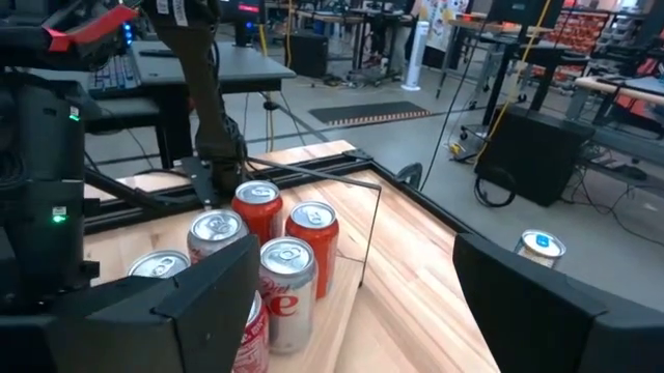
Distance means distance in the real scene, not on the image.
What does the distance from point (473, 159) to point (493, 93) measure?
0.739 meters

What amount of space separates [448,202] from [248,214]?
6.981ft

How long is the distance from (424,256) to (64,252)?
1.743ft

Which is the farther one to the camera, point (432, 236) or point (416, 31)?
point (416, 31)

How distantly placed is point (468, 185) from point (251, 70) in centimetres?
199.3

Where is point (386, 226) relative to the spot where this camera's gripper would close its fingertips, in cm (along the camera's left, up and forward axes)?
(-10.3, -5.8, 56.6)

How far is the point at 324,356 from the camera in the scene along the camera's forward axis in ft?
1.246

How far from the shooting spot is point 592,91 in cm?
237.3

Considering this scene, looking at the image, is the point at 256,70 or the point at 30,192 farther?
the point at 256,70

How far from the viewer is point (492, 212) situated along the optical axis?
89.12 inches

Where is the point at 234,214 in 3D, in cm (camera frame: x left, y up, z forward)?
(10.8, -3.1, 38.5)

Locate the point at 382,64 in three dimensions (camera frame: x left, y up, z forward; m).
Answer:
(-0.813, 1.906, 5.176)

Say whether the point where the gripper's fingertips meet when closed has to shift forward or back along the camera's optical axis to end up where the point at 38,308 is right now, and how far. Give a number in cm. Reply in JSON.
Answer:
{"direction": "forward", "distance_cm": 7.2}

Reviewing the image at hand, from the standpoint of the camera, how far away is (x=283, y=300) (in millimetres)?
330

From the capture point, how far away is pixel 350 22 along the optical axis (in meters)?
4.883

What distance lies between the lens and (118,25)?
0.698ft

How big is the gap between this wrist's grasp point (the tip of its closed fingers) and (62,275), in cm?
18.8

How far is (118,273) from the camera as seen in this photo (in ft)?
1.674

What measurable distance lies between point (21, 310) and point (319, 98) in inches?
162.58

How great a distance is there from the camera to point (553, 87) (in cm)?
288.5

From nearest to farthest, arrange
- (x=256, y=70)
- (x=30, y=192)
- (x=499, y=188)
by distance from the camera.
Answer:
(x=30, y=192) < (x=256, y=70) < (x=499, y=188)

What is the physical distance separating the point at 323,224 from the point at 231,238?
0.102m

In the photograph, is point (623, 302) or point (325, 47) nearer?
point (623, 302)

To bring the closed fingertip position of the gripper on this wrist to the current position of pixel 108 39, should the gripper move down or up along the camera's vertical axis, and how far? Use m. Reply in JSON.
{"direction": "up", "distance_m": 0.109}

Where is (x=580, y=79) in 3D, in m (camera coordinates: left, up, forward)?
(-1.740, 0.756, 2.308)

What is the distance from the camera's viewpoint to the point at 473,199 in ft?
7.850

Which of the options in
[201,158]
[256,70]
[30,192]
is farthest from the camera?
[256,70]
